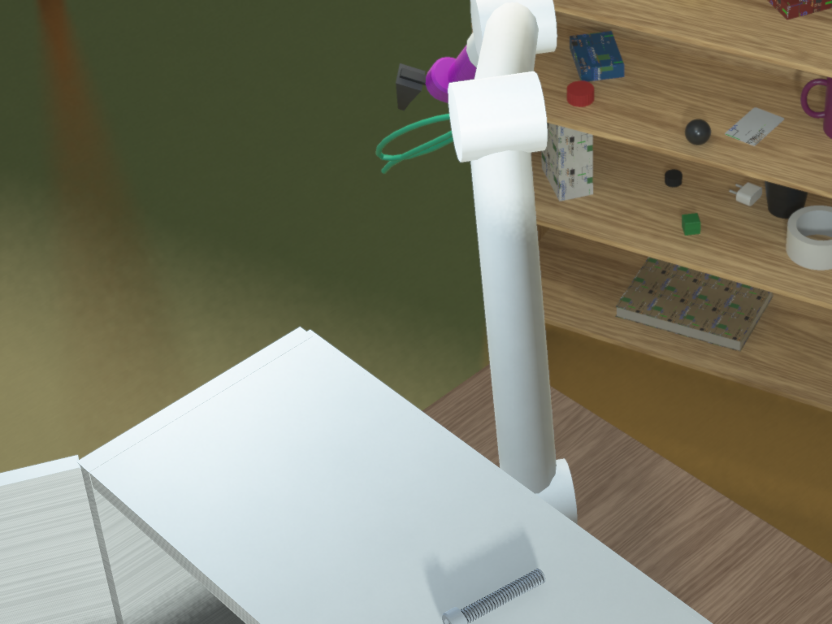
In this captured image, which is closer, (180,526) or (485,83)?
(180,526)

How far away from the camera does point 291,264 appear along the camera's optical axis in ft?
11.942

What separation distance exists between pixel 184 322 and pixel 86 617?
210.6 cm

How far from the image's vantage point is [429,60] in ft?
13.466

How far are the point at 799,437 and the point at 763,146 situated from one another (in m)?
0.469

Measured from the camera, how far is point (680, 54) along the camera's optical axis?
331.0cm

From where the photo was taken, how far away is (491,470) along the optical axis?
133.3 centimetres

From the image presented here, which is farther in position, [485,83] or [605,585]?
[485,83]

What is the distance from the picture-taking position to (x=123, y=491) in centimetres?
133.9

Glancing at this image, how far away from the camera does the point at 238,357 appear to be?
345.9 centimetres

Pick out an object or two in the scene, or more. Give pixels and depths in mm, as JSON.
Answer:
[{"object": "bolt", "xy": [494, 599], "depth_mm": 1234}]

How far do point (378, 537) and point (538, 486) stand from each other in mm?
639

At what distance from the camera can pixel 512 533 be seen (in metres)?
1.290

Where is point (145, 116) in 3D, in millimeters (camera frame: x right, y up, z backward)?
(-526, 379, -4016)

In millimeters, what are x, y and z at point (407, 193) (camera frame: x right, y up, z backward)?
(-16, 216, -3776)

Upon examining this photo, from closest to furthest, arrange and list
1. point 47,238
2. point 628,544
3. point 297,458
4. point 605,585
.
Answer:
point 605,585, point 297,458, point 628,544, point 47,238

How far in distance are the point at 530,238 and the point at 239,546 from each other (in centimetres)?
60.6

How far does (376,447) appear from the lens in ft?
4.449
